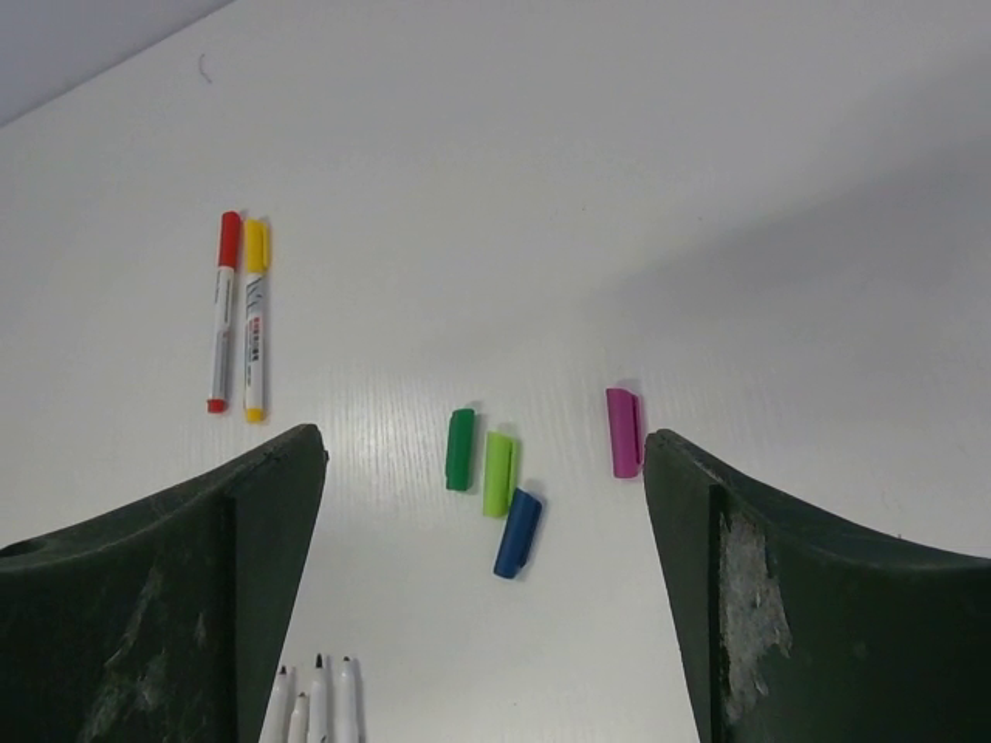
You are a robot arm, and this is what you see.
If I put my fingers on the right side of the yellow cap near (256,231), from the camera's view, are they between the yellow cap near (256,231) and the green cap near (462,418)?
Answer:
Yes.
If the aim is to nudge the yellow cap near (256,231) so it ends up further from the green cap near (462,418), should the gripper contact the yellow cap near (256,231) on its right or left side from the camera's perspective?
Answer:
Right.
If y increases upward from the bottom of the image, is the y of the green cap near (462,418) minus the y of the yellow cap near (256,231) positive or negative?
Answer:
Negative.
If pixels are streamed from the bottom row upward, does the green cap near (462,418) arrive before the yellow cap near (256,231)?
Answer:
Yes.
